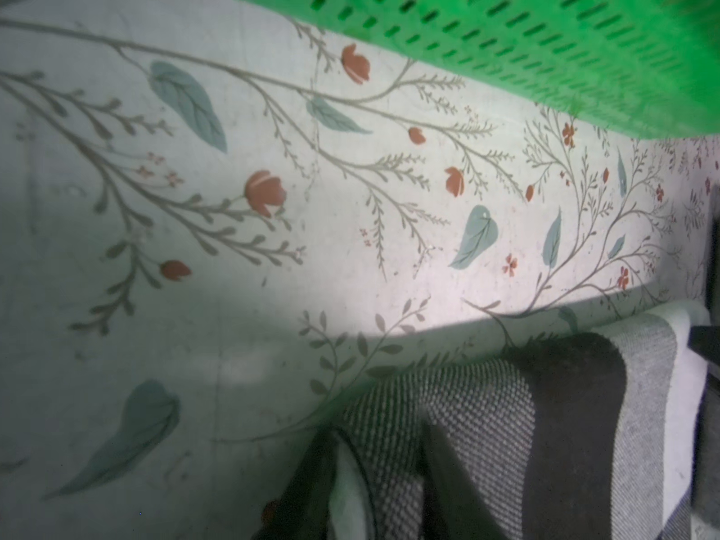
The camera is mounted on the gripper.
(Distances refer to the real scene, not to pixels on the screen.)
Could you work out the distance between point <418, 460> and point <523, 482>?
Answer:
about 0.050 metres
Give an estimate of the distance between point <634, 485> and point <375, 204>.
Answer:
about 0.199 metres
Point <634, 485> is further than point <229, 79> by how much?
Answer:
about 0.071 metres
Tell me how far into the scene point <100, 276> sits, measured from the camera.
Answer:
about 0.073 metres
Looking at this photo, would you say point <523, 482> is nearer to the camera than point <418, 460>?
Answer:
no
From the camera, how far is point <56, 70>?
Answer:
about 0.069 metres
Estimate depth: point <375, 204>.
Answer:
about 0.107 metres
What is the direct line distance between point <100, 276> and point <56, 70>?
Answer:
about 0.042 metres
